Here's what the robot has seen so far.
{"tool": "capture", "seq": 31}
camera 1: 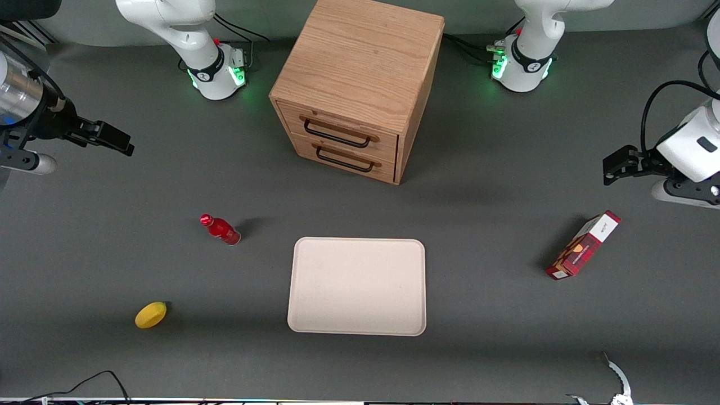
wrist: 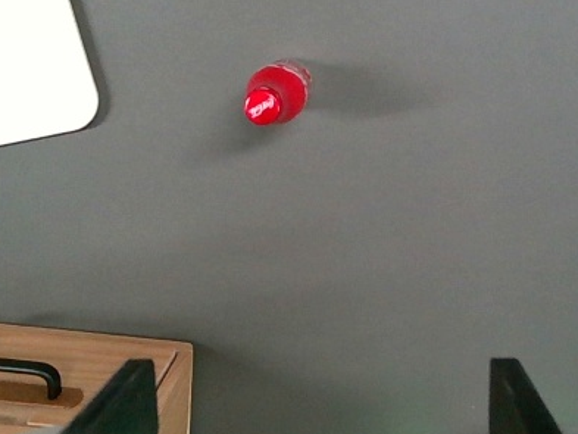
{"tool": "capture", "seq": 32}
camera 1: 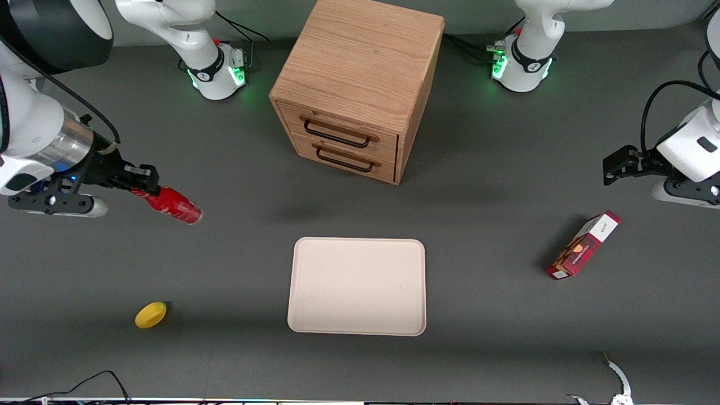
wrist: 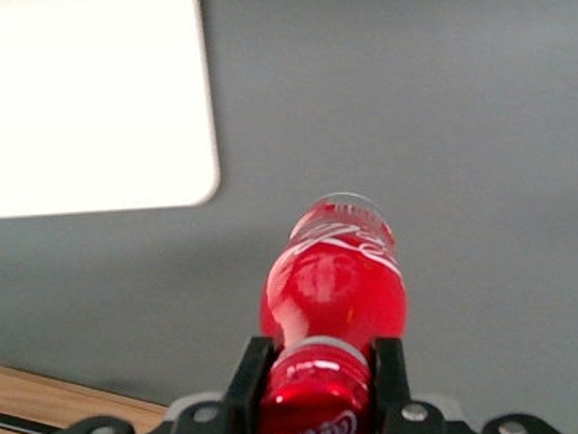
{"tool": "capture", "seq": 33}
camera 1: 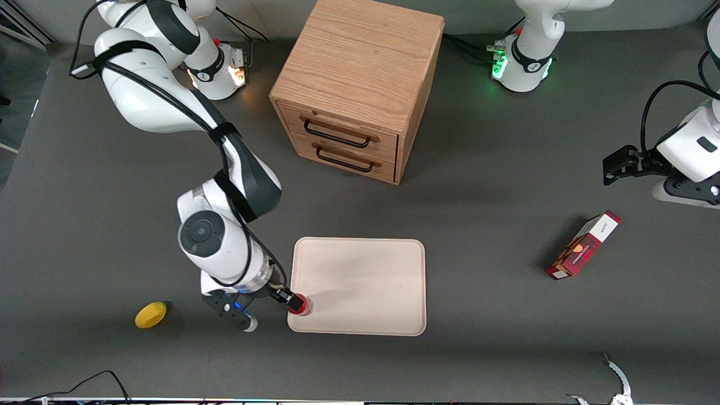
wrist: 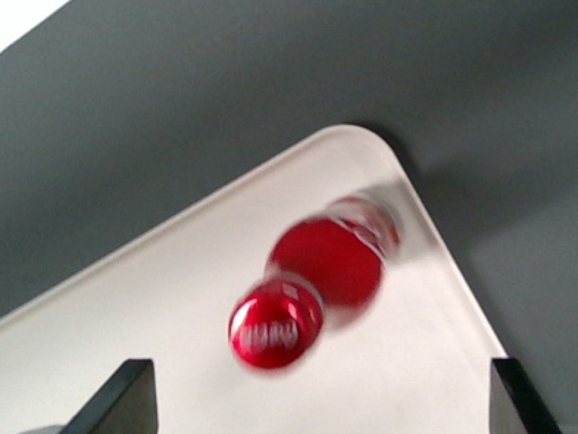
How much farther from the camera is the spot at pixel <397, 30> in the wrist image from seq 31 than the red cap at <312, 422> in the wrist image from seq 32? 17.3 inches.
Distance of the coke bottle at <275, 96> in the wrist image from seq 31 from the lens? About 16.7 inches.
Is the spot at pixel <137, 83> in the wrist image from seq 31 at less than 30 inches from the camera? Yes.
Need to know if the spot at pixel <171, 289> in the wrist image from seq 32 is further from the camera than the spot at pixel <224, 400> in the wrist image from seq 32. Yes.
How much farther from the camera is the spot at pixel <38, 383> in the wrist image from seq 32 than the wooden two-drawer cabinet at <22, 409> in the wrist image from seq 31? 4.6 inches.
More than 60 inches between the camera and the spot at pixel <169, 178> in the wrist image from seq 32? No.
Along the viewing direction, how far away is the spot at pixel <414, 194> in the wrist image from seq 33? About 13.3 inches.
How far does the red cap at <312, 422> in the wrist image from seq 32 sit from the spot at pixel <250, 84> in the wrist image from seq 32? About 19.1 inches.
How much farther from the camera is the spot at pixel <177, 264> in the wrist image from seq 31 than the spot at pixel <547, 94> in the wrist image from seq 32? 5.0 inches.
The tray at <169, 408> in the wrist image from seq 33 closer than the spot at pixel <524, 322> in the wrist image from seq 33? No.
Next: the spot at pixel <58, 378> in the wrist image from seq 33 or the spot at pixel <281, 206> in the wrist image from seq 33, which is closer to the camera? The spot at pixel <281, 206> in the wrist image from seq 33.
